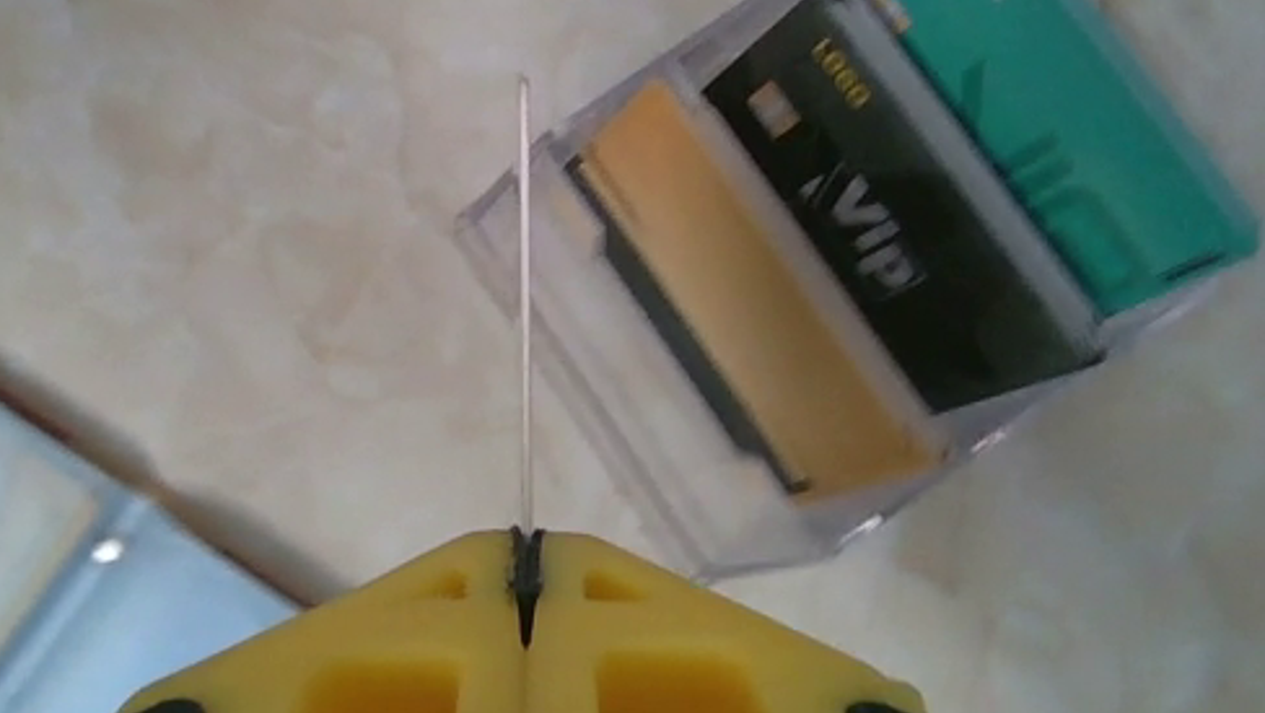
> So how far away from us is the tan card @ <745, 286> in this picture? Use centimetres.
Its depth is about 20.8cm.
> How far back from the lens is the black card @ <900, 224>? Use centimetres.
About 21.1cm.
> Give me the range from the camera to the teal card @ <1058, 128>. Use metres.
It's roughly 0.205m from the lens.
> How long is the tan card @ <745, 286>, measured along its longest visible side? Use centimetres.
Roughly 9.1cm at its longest.
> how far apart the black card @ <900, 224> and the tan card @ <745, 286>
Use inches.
Close to 1.4in.
